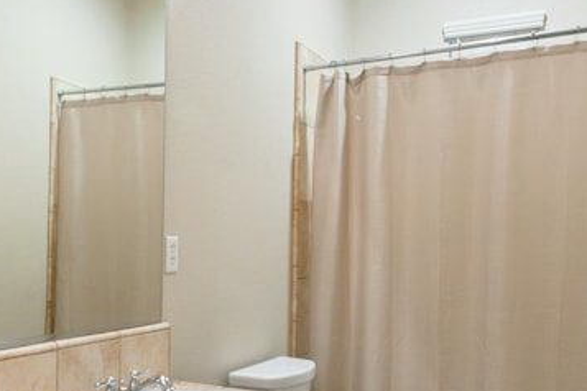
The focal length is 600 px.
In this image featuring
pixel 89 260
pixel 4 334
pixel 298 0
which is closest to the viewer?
pixel 4 334

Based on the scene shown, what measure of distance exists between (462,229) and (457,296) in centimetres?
29

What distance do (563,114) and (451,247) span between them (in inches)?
26.4

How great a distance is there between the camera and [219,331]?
7.06 ft

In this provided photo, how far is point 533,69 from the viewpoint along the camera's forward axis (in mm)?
2608

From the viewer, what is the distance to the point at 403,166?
9.05 feet

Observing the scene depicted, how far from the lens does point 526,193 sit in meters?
2.57

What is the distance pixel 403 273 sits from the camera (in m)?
2.70

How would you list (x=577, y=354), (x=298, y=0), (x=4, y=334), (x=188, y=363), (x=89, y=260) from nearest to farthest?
1. (x=4, y=334)
2. (x=89, y=260)
3. (x=188, y=363)
4. (x=577, y=354)
5. (x=298, y=0)

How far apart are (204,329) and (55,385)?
2.44 feet

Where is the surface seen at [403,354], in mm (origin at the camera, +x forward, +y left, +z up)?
(2653, -481, -701)

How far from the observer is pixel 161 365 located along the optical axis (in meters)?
1.78

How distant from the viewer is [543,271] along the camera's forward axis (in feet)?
8.23

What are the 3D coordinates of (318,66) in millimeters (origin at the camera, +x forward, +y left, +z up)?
(2943, -108, 603)

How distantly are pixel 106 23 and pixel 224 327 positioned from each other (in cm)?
112

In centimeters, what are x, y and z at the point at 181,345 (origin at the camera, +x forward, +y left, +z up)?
(192, 37, -50)

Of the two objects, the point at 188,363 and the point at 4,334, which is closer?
the point at 4,334

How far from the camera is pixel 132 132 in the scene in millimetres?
1782

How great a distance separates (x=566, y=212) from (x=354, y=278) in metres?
0.89

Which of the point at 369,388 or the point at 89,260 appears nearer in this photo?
the point at 89,260

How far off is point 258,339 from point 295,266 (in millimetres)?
457

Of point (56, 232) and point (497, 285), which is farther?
point (497, 285)

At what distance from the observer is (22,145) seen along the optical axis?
1.40 metres
